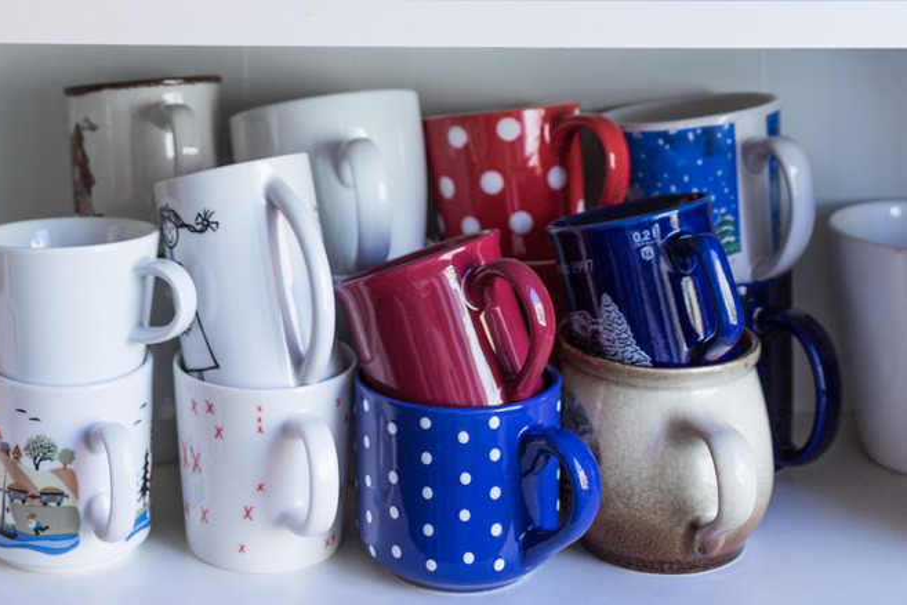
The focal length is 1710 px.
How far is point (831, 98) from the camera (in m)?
0.954
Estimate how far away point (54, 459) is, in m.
0.798
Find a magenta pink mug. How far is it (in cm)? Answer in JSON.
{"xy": [452, 323], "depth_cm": 76.9}
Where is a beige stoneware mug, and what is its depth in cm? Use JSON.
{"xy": [671, 456], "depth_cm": 78.8}
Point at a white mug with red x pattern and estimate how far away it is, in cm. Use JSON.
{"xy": [262, 470], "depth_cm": 80.1}
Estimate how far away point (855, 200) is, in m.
0.964
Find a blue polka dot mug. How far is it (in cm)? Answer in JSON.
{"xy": [468, 488], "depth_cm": 77.6}
